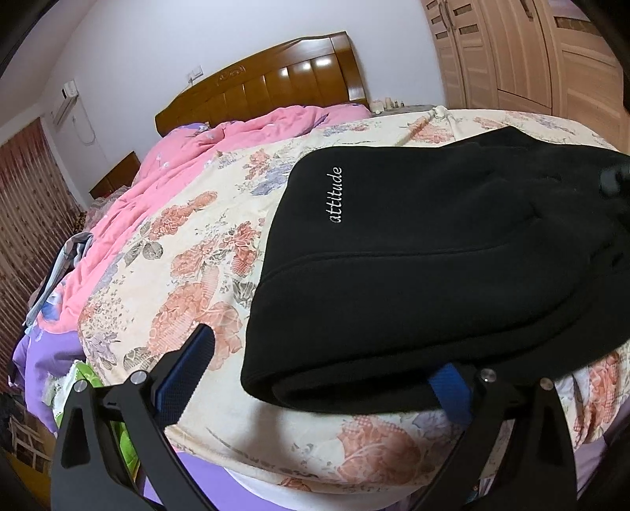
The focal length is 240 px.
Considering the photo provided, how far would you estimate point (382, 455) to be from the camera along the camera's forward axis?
0.087 m

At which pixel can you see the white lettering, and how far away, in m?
(335,195), 0.177 m

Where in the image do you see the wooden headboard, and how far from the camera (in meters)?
(268, 87), 1.357 meters

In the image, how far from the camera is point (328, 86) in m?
1.301

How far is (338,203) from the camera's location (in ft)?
0.562

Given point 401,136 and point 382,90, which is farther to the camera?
point 382,90

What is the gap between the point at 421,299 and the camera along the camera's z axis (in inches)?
3.46

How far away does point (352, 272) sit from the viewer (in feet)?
0.346

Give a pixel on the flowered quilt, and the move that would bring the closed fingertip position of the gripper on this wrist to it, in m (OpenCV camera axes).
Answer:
[197, 252], offset (-0.138, -0.043, 0.137)

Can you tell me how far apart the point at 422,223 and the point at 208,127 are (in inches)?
72.42

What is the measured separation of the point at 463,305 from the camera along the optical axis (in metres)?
0.080

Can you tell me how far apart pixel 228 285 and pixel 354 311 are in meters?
0.145

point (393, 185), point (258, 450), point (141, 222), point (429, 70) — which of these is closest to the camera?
point (258, 450)

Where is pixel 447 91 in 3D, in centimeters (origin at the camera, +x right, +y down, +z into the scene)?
(92.2, -115.5, 118.7)

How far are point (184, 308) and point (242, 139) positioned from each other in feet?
3.376

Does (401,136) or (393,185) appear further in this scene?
(401,136)

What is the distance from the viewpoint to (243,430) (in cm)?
11.3

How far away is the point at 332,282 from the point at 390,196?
0.097 metres

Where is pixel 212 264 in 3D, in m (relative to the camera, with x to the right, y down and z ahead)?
(-0.105, 0.006, 0.236)

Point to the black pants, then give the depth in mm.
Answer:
(432, 256), 102 mm

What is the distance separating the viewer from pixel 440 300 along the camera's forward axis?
0.085 meters
